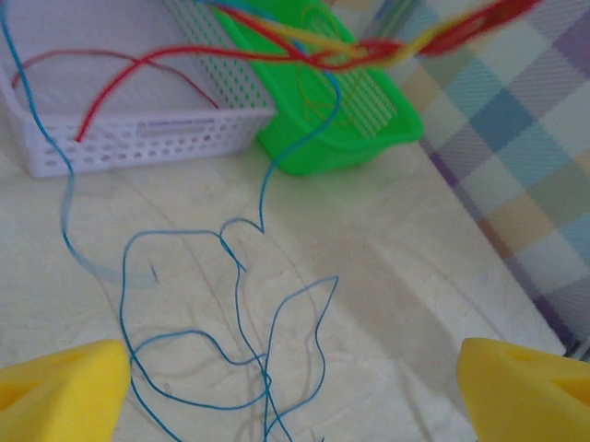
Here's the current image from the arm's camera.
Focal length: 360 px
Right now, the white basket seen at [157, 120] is 10.9 inches from the gripper tips.
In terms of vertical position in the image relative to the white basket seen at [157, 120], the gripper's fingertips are further down.
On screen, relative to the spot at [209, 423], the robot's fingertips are higher.
